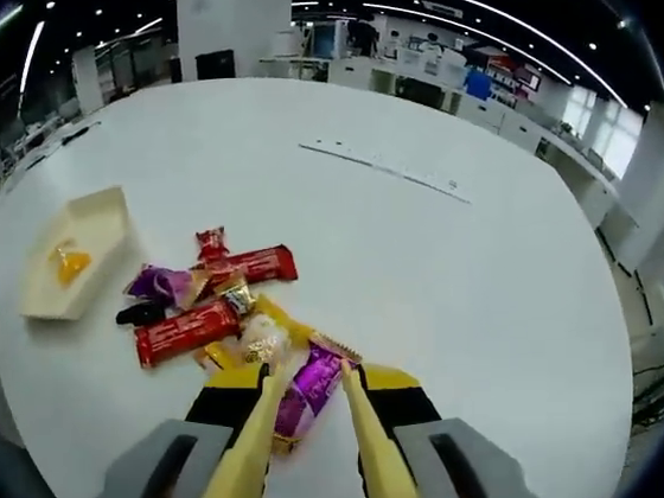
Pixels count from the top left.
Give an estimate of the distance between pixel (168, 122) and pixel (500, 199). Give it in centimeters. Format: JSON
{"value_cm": 76.6}
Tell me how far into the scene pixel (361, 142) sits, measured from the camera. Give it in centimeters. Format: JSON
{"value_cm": 42.4}
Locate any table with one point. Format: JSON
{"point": [473, 273]}
